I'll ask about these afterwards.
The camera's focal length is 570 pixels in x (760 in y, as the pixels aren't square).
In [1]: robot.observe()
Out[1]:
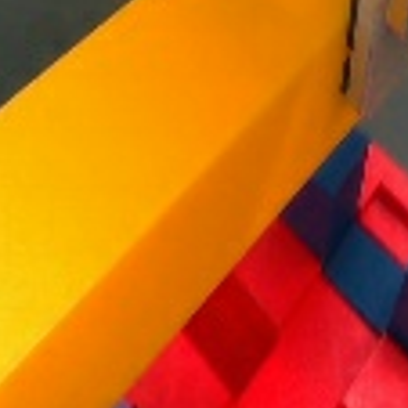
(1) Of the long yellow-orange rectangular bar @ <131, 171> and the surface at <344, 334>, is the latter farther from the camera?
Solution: yep
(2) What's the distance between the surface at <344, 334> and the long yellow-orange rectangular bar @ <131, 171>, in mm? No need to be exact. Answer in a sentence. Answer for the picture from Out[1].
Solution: The surface at <344, 334> and the long yellow-orange rectangular bar @ <131, 171> are 201mm apart.
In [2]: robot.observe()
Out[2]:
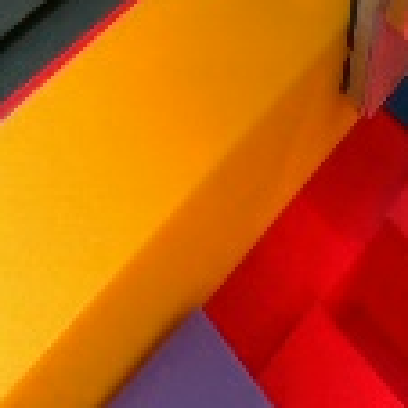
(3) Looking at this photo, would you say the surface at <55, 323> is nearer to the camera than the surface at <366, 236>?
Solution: yep
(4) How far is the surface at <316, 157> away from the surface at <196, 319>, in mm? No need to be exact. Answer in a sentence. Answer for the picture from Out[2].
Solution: The distance of the surface at <316, 157> from the surface at <196, 319> is about 43mm.
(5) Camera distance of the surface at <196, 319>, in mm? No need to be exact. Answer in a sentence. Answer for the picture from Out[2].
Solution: The camera sees the surface at <196, 319> at a depth of 125mm.
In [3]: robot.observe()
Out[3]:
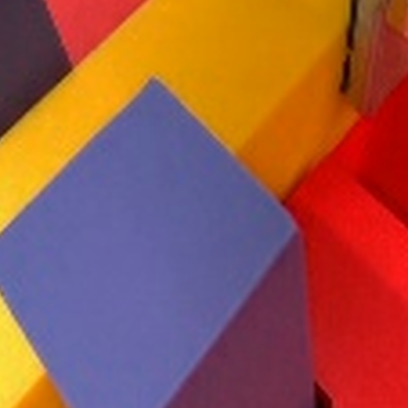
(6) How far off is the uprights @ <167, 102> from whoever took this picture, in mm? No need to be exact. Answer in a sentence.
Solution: From the look of it, the uprights @ <167, 102> are 81mm from the camera.
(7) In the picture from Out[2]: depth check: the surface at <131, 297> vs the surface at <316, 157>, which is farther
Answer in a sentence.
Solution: Between the surface at <131, 297> and the surface at <316, 157>, the greater distance from the camera belongs to the surface at <316, 157>.
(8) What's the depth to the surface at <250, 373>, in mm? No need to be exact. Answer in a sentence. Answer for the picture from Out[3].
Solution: The camera sees the surface at <250, 373> at a depth of 78mm.
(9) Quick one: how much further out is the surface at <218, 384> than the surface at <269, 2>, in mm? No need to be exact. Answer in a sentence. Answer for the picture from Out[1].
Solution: The range offset of the surface at <218, 384> beyond the surface at <269, 2> is 143mm.
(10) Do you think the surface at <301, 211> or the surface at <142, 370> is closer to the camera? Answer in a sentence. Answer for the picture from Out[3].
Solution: Of the surface at <301, 211> and the surface at <142, 370>, the lower depth value goes to the surface at <142, 370>.
